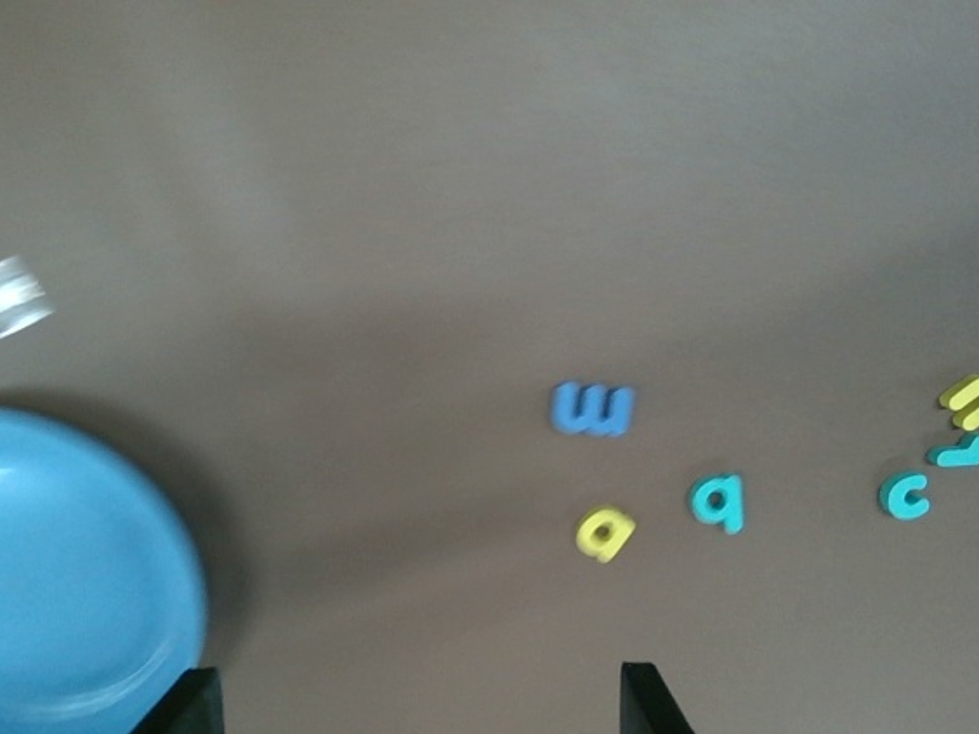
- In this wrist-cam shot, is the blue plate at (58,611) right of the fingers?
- no
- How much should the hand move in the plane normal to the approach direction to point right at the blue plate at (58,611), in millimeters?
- left: 205 mm and down: 53 mm
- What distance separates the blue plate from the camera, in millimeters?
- approx. 350 mm
